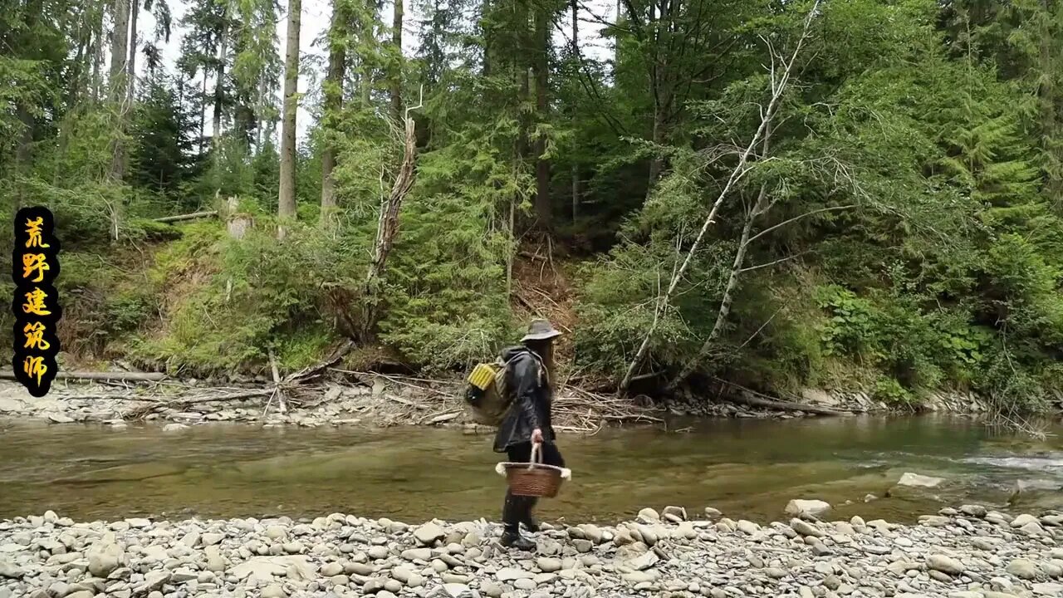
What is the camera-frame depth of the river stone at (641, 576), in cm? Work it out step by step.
Opposite edges: (622, 579), (659, 572)
True size across the view ~ 24.9 cm
Apparent size = sqrt((659 - 622)**2 + (579 - 572)**2) = 38 px
Focal length ~ 650 px
Distance = focal length * true size / apparent size = 650 * 24.9 / 38 = 425.9 cm
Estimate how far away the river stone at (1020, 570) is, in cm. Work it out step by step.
Opposite edges: (1009, 563), (1037, 574)
True size across the view ~ 21.9 cm
Apparent size = sqrt((1037 - 1009)**2 + (574 - 563)**2) = 30 px
Distance = focal length * true size / apparent size = 650 * 21.9 / 30 = 474.5 cm
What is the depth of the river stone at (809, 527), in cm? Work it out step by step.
Opposite edges: (789, 521), (823, 536)
True size across the view ~ 31.2 cm
Apparent size = sqrt((823 - 789)**2 + (536 - 521)**2) = 37 px
Distance = focal length * true size / apparent size = 650 * 31.2 / 37 = 548.1 cm
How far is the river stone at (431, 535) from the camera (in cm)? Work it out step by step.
Opposite edges: (413, 533), (445, 533)
True size across the view ~ 24.0 cm
Apparent size = 445 - 413 = 32 px
Distance = focal length * true size / apparent size = 650 * 24.0 / 32 = 487.5 cm
